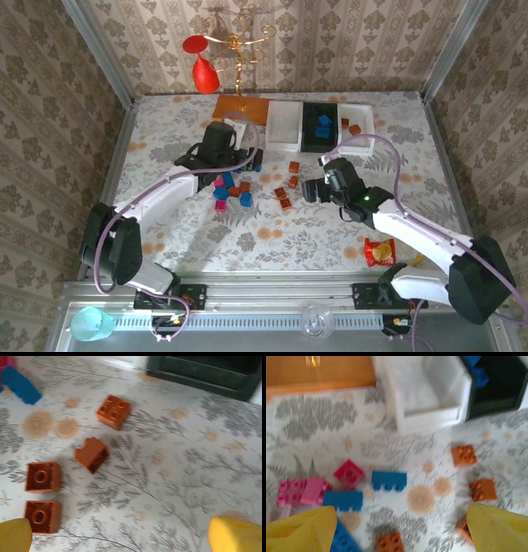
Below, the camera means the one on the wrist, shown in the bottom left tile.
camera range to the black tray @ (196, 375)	21.6 centimeters
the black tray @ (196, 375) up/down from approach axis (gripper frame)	up 5.9 centimeters
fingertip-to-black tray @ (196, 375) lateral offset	right 8.8 centimeters
